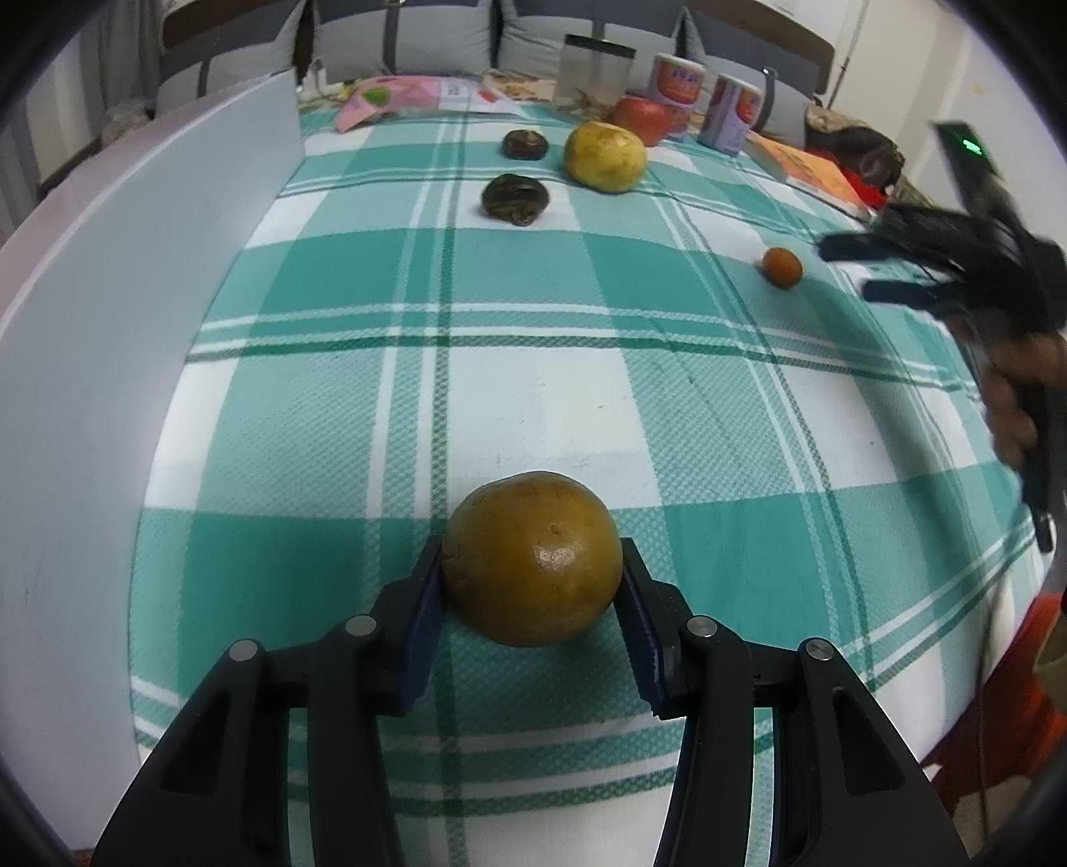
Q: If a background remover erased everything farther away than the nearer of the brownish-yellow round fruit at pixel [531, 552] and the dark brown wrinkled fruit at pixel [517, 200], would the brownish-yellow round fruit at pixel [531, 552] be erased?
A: no
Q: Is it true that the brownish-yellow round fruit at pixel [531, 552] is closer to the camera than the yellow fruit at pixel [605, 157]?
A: yes
